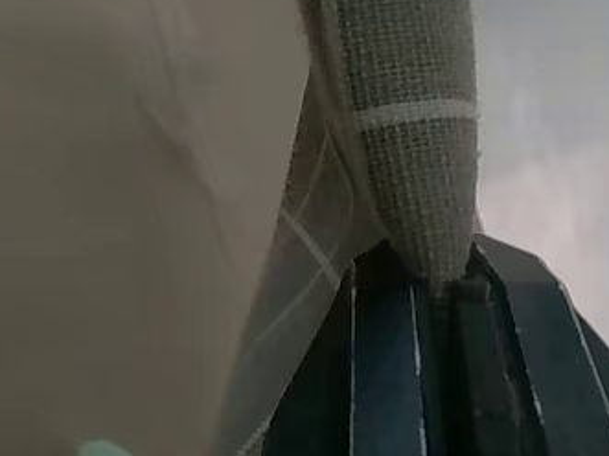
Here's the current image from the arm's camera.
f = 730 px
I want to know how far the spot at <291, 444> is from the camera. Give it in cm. Depth: 6.4 centimeters.
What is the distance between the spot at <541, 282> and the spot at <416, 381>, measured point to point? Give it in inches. 0.7 inches or so.
